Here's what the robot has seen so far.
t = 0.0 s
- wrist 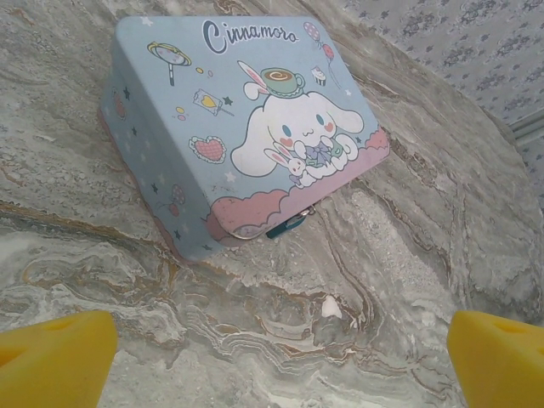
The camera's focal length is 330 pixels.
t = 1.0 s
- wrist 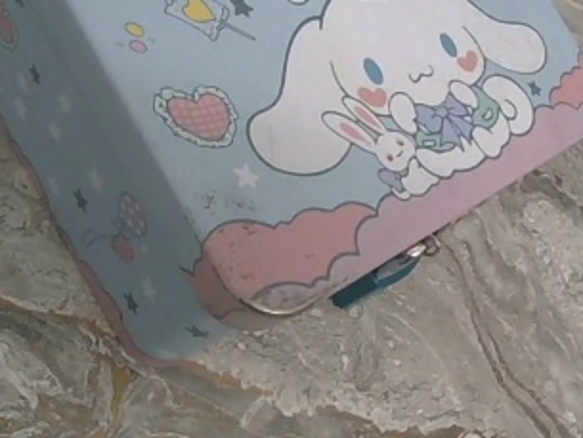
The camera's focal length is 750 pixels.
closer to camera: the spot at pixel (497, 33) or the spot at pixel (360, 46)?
The spot at pixel (360, 46).
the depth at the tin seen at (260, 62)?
About 187 millimetres.
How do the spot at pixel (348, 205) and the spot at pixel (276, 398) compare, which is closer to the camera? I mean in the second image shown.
The spot at pixel (348, 205).
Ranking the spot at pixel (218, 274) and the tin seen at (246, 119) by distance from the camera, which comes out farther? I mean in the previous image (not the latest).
The spot at pixel (218, 274).
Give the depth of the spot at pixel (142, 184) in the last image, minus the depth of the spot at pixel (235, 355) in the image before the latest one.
-45 millimetres.
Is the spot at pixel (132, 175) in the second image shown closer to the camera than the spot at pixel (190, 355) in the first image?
Yep.
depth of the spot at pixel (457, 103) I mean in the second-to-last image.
About 598 millimetres.
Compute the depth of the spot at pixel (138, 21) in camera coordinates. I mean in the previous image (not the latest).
About 168 millimetres.
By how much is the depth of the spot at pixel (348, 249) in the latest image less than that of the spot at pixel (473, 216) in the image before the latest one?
297 millimetres.
